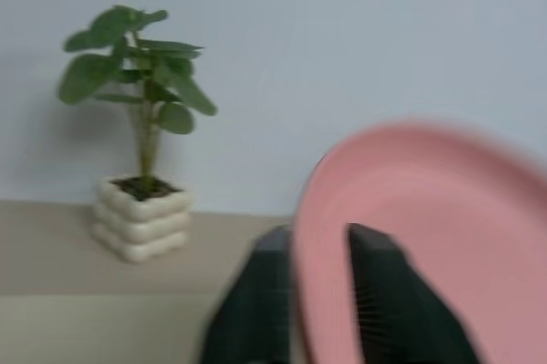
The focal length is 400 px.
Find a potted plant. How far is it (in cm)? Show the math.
Location: (141, 222)
Endpoints: (113, 7), (175, 247)
Span in the image = √((175 − 113)² + (247 − 7)²) = 248 px
True span ≈ 28.2 cm
Depth = focal length × true span ÷ span in the image = 400 × 28.2 ÷ 248 = 45.5 cm
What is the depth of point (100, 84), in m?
0.392
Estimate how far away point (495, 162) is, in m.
0.201
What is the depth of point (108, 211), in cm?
48.2
